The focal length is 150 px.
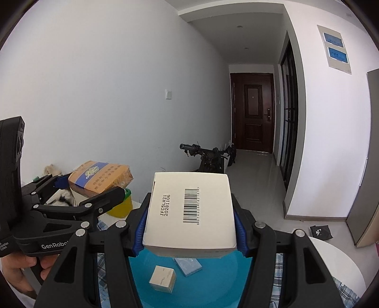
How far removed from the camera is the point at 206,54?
1952mm

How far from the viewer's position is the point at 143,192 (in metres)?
1.125

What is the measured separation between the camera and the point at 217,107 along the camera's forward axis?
261.7 cm

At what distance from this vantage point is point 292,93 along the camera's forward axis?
1.736 m

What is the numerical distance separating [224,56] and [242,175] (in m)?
2.743

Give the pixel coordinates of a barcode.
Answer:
(190, 213)

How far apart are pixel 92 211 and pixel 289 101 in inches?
109.49

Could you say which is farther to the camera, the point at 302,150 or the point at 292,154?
the point at 292,154

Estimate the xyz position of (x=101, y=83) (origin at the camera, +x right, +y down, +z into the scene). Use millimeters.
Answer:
(-509, -439, 663)

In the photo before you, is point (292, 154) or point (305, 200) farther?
point (292, 154)

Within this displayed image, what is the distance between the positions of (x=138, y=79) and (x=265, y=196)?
204.0cm

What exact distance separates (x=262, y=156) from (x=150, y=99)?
323.8cm

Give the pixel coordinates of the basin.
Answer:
[213,291]

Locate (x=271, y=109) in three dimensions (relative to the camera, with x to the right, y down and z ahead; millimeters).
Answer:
(2177, -1306, 3237)

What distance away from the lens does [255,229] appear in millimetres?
69

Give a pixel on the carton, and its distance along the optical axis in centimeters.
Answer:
(99, 178), 13.7 centimeters

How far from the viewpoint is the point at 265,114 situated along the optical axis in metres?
3.370

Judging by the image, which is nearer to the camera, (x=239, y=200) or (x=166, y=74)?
(x=166, y=74)

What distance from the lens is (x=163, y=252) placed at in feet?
0.273

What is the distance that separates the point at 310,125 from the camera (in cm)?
94.9
